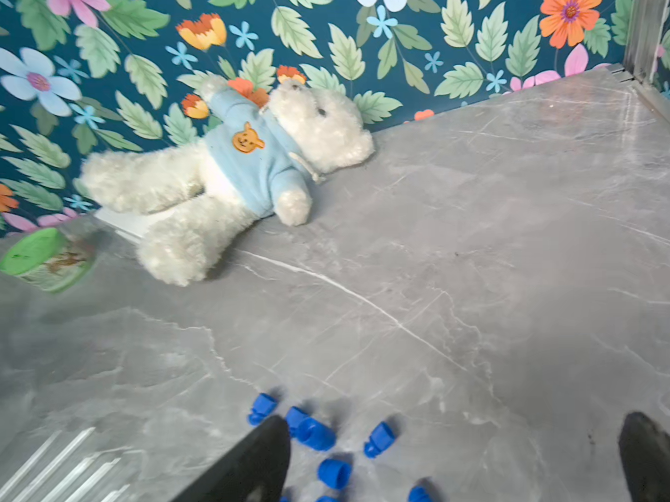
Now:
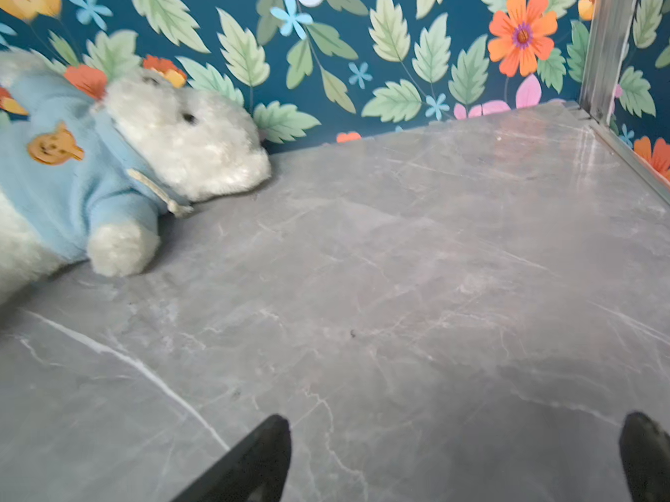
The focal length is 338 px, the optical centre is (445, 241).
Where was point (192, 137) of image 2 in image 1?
[325, 126]
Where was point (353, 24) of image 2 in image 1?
[429, 21]
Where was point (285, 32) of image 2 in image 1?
[377, 34]
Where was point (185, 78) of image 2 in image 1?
[305, 80]
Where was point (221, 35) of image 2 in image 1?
[330, 43]
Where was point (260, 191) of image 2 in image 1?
[368, 162]
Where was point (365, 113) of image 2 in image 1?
[437, 92]
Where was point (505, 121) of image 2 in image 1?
[556, 89]
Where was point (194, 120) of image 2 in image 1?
[325, 113]
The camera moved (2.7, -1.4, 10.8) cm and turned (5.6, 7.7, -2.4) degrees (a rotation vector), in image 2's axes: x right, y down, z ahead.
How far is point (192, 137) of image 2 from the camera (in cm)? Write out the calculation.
In image 1: (325, 126)
Lens distortion: small, but non-square pixels can throw off triangulation
Depth by eye ~ 31.0 cm
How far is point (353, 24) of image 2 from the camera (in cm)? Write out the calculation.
In image 1: (429, 21)
Lens distortion: small, but non-square pixels can throw off triangulation
Depth by eye ~ 37.2 cm
